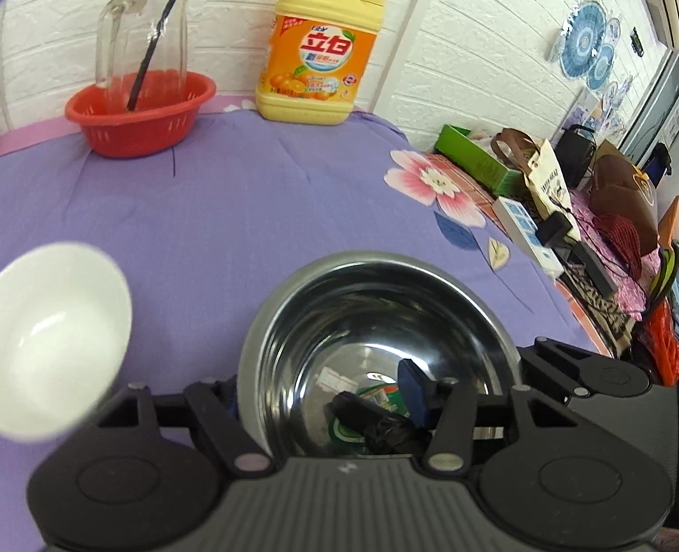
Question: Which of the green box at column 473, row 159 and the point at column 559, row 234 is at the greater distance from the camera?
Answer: green box at column 473, row 159

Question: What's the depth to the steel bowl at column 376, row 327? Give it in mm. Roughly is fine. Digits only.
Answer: 178

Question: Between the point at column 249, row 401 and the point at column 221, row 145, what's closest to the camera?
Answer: point at column 249, row 401

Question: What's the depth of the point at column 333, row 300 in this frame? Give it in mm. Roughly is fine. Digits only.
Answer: 159

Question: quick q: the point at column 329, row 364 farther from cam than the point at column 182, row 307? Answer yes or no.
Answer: No.

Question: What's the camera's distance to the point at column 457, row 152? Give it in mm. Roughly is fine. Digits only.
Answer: 707

